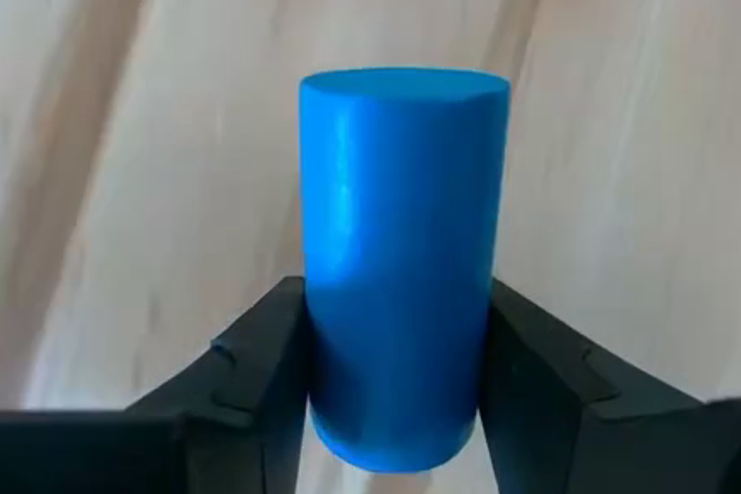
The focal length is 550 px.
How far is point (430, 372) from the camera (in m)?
0.083
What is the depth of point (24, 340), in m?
0.138
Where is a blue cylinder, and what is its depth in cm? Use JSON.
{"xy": [400, 123], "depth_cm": 7.1}
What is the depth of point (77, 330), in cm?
13.9
